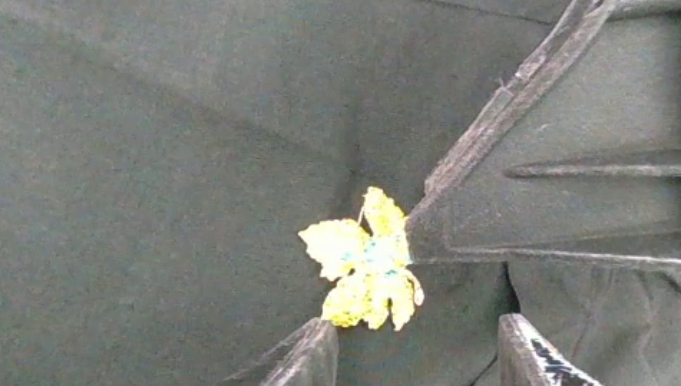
I'm checking: the brooch at pixel 363,276 further than 0.44 meters from the camera? Answer: No
I'm checking: pixel 301,362 further than 0.2 meters from the camera? Answer: No
I'm checking: pixel 350,380 further than 0.1 meters from the camera? Answer: Yes
I'm checking: pixel 225,188 further than 0.3 meters from the camera? Answer: No
I'm checking: pixel 564,383 further than 0.06 meters from the camera? Answer: Yes
I'm checking: pixel 19,379 further than 0.095 meters from the camera? Answer: Yes
